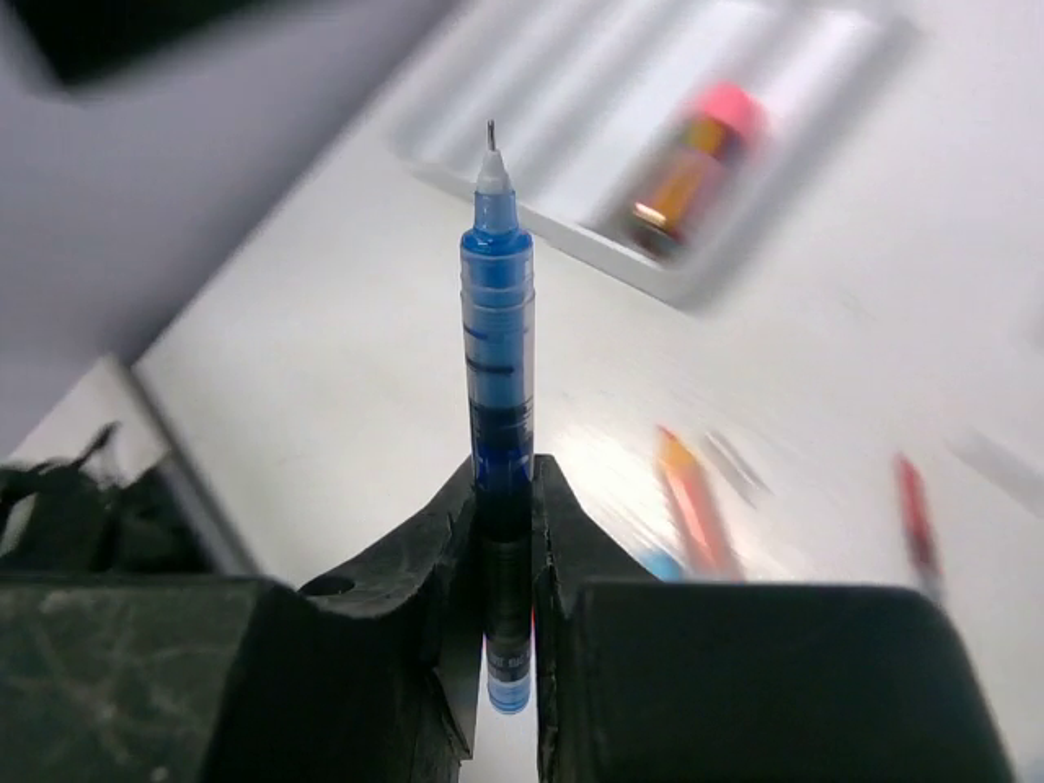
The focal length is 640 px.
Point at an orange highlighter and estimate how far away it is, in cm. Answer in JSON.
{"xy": [687, 485], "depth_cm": 36.3}
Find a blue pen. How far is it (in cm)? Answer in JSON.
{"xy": [495, 248], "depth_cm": 7.9}
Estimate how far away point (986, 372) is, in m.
0.332
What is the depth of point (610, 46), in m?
0.565
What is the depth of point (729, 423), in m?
0.376
